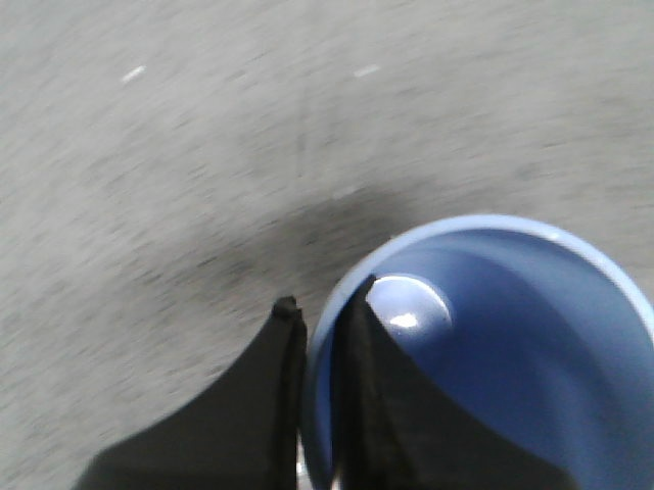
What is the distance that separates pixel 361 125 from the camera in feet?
0.807

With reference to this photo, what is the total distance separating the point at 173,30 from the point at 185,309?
0.457 feet

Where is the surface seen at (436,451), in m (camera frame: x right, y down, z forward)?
(0.014, 0.029, 0.064)

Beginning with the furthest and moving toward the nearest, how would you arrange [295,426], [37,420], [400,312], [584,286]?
1. [37,420]
2. [400,312]
3. [584,286]
4. [295,426]

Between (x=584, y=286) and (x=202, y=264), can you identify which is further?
(x=202, y=264)

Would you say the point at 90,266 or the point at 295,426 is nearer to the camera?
the point at 295,426

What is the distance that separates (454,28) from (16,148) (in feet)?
0.732

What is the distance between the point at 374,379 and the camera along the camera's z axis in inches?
3.28

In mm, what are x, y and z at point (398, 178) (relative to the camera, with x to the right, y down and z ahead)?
(34, -21, 242)

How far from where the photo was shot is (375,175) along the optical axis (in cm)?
24.2

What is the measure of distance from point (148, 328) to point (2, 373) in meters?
0.068

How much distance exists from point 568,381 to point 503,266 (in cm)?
3.5

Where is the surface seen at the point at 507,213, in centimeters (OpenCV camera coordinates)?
(8.5, -0.4, 23.8)

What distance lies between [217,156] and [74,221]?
0.074 metres

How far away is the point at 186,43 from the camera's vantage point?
0.253 m

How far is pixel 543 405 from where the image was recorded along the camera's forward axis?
14.2cm

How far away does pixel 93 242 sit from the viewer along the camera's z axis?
9.35 inches

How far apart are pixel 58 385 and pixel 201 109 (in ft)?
0.470

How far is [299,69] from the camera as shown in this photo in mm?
250

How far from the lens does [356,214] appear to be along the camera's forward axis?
23.9 cm

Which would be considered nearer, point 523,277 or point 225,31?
point 523,277

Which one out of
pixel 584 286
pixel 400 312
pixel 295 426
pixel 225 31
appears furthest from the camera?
pixel 225 31

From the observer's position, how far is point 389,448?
0.067 m
